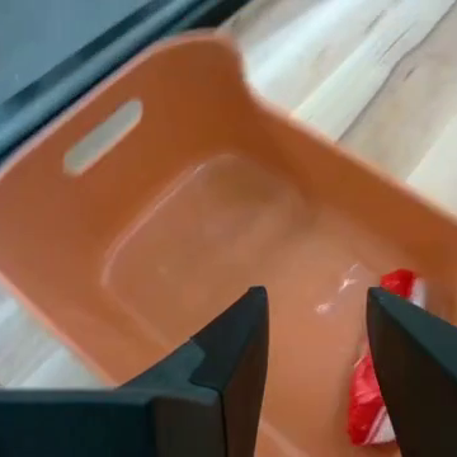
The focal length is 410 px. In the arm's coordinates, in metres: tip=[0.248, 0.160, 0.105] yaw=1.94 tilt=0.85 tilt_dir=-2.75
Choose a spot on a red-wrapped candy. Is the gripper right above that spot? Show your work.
Red-wrapped candy: pixel (362, 404)
Where the gripper would land: (307, 373)
Gap right in the picture ≈ 0.024 m
Gap up in the picture ≈ -0.016 m
Picture right, in the arm's axes = (cos(yaw), sin(yaw)) = (cos(1.94), sin(1.94)) = (-0.361, 0.933)
Picture up, in the arm's axes = (-sin(yaw), cos(yaw)) = (-0.933, -0.361)
Move = gap right * picture right + gap up * picture up = 0.024 * (-0.361, 0.933) + (-0.016) * (-0.933, -0.361) = (0.006, 0.028) m
New position = tip + move = (0.248, 0.160) + (0.006, 0.028) = (0.254, 0.188) m
Distance to move = sqrt(0.006^2 + 0.028^2) = 0.029 m
Lined up (within 0.02 m)? 0.029 >= 0.02, so no
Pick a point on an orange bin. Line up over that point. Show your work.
Orange bin: pixel (126, 216)
Where the gripper would land: (307, 373)
Gap right in the picture ≈ -0.099 m
Gap up in the picture ≈ 0.081 m
Picture right, in the arm's axes = (cos(yaw), sin(yaw)) = (cos(1.94), sin(1.94)) = (-0.361, 0.933)
Picture up, in the arm's axes = (-sin(yaw), cos(yaw)) = (-0.933, -0.361)
Move = gap right * picture right + gap up * picture up = -0.099 * (-0.361, 0.933) + 0.081 * (-0.933, -0.361) = (-0.040, -0.122) m
New position = tip + move = (0.248, 0.160) + (-0.040, -0.122) = (0.208, 0.038) m
Distance to move = sqrt((-0.040)^2 + (-0.122)^2) = 0.128 m
Lined up already (within 0.02 m)? 0.128 >= 0.02, so no
